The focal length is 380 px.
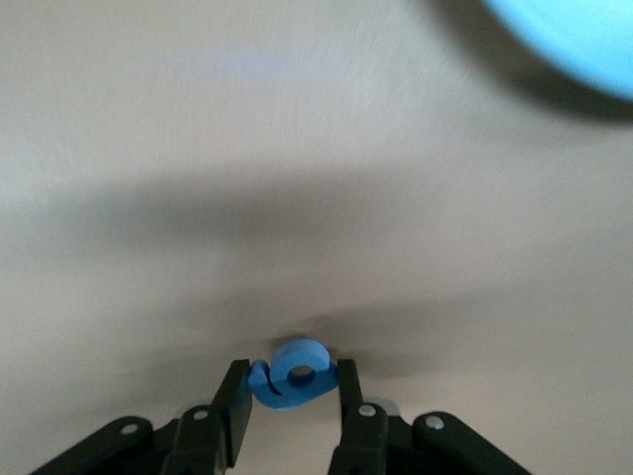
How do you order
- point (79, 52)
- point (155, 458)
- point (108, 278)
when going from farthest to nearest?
point (108, 278) → point (79, 52) → point (155, 458)

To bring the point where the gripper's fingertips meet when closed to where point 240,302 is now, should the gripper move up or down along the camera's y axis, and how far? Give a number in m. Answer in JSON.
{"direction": "up", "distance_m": 0.033}

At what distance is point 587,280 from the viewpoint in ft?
0.520

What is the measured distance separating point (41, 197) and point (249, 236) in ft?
0.280

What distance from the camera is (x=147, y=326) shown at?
0.546ft

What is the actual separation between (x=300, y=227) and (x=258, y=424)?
9.6 cm

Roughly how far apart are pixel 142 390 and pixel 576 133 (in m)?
0.211

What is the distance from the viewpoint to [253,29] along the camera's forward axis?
0.448ft

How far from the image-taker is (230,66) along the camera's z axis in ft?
0.459

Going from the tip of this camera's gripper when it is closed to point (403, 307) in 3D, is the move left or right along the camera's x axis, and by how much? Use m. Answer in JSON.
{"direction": "right", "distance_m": 0.047}

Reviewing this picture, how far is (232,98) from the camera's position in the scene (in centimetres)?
14.3

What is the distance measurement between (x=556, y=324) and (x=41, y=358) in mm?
229

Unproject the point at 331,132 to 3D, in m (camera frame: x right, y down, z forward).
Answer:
(0.005, -0.041, 0.145)

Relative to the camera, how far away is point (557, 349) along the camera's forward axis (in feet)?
0.547

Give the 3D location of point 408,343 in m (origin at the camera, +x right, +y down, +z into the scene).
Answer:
(0.039, 0.046, 0.167)

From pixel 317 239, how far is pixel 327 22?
0.080m

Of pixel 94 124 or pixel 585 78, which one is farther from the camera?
pixel 94 124

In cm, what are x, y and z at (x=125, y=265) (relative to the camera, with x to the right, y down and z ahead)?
(-8.1, 1.1, 16.0)

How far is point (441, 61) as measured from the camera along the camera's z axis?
0.138 m

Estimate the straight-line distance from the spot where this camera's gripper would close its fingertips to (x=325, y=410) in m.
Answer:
0.026

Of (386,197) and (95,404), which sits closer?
(386,197)

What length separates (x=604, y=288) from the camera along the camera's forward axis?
15.9cm

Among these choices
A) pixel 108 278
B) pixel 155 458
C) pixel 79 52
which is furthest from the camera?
pixel 108 278

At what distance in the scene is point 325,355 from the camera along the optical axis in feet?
0.488

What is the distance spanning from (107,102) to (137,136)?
0.053 ft

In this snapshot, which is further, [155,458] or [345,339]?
[345,339]

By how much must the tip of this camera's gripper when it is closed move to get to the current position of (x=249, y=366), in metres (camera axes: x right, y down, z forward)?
(-0.017, -0.008, -0.010)
